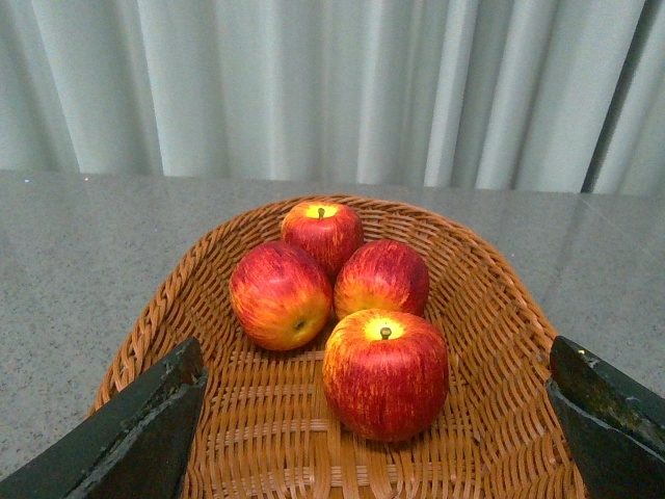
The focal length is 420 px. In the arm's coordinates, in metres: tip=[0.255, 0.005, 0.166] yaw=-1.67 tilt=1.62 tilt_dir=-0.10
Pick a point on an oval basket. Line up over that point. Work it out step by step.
Oval basket: pixel (499, 312)
Going straight down, the gripper lands: below the image
Error right in the image: about 0.106 m
Error up in the image: about 0.146 m
Image right, in the arm's axes = (cos(yaw), sin(yaw)) = (cos(-1.67), sin(-1.67)) = (-0.099, -0.995)
Image up, in the arm's axes = (-sin(yaw), cos(yaw)) = (0.995, -0.099)
Move = error right * image right + error up * image up = 0.106 * (-0.099, -0.995) + 0.146 * (0.995, -0.099) = (0.135, -0.120) m
Target = tip + move = (0.255, 0.005) + (0.135, -0.120) = (0.390, -0.115) m
Length of the move = sqrt(0.135^2 + (-0.120)^2) = 0.181 m
Lined up before the move (within 0.02 m)? 0.181 >= 0.02, so no
